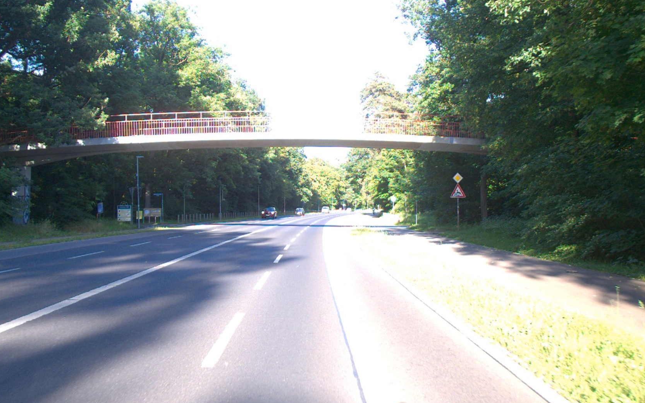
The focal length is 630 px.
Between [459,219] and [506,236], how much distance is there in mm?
17367

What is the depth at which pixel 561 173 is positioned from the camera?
20141 mm

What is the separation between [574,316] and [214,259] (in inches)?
476

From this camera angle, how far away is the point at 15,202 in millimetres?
33224

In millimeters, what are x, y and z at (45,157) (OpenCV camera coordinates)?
(-17436, -2645, 39247)

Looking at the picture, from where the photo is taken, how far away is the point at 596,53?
482 inches

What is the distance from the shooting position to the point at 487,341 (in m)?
7.53

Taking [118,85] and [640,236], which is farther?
[118,85]

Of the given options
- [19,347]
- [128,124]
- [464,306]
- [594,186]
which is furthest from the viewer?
[128,124]

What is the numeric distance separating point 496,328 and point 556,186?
13.3 metres

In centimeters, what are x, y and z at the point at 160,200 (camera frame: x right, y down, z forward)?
(-1917, -5, 7418)

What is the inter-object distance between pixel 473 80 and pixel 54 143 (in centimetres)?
2466

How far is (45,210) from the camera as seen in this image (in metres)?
42.2

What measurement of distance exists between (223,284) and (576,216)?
10425 millimetres

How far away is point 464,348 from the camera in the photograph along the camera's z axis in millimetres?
7153

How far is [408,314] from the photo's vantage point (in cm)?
925

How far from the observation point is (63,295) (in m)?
10.8

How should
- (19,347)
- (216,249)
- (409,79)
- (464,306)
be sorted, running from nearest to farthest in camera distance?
(19,347), (464,306), (216,249), (409,79)

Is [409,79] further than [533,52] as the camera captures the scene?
Yes

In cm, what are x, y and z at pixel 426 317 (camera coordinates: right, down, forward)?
(152, 162, 913)

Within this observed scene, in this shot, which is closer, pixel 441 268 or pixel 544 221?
pixel 441 268

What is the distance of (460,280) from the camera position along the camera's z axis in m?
12.7

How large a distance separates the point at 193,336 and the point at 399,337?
250cm
